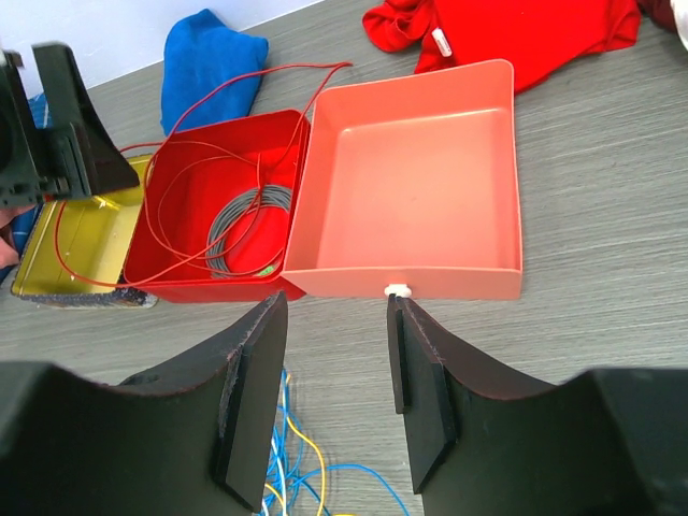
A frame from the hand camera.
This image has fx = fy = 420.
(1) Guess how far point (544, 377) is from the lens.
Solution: 12.0 in from the camera.
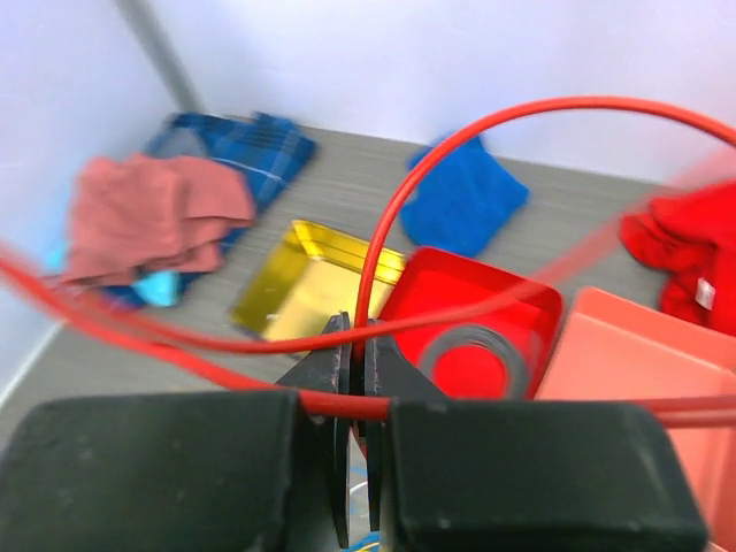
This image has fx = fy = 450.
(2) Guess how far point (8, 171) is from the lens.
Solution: 23.5 in from the camera.
